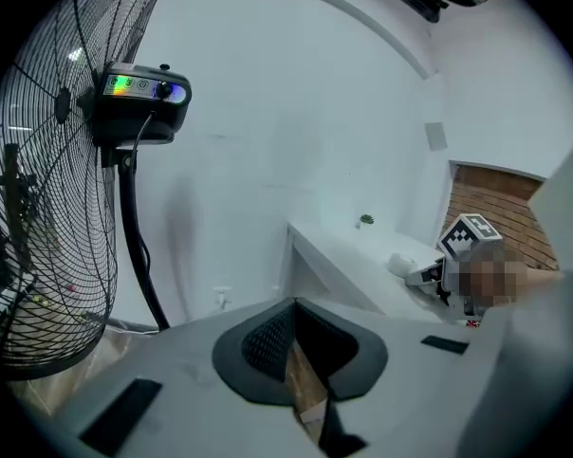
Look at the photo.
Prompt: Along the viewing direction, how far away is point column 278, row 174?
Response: 20in

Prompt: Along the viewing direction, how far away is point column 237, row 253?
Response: 22in

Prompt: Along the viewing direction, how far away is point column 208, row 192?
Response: 18in

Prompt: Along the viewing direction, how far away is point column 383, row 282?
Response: 10in

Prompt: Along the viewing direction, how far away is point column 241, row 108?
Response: 16in

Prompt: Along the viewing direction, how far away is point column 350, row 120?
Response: 20in

